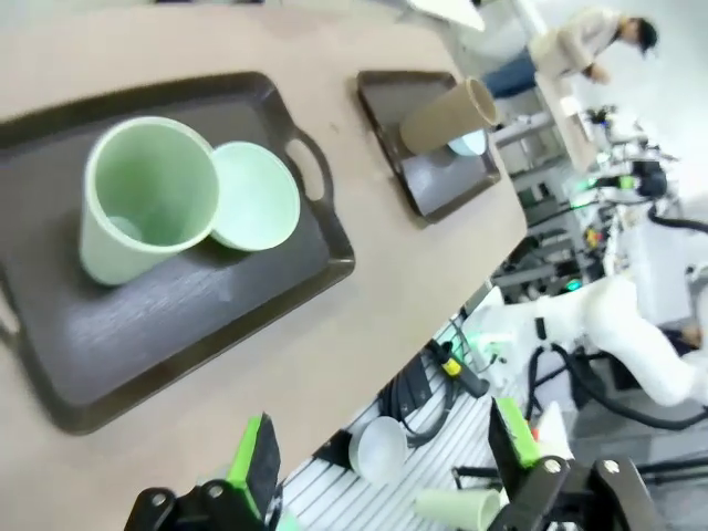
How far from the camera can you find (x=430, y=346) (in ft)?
2.673

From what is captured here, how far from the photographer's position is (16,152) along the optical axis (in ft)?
0.889

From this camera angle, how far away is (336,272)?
1.616 feet

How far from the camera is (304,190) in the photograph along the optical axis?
0.499 m

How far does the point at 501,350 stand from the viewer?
3.063 feet

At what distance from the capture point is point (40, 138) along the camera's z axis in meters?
0.290

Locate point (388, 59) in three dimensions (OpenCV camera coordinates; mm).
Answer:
(72, -423, 728)

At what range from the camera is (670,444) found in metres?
2.350

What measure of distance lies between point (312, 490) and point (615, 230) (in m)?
2.554

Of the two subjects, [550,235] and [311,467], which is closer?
[311,467]

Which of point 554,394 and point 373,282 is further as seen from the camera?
point 554,394

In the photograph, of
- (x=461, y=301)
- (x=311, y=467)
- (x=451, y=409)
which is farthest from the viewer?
(x=451, y=409)

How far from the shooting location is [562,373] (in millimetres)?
2110

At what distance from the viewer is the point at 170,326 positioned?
1.153ft

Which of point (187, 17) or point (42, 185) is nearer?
point (42, 185)

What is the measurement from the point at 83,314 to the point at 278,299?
0.683ft

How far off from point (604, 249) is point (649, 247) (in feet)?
0.973

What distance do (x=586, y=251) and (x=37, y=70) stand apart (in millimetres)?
2451

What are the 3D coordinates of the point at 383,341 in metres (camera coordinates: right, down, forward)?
(0.042, 0.096, 0.549)

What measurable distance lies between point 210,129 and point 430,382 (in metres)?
0.648

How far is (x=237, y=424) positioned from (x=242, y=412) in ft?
0.047

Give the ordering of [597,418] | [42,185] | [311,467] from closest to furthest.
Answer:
[42,185] → [311,467] → [597,418]

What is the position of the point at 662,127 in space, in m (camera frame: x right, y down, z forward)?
(3.443, -1.594, 3.335)
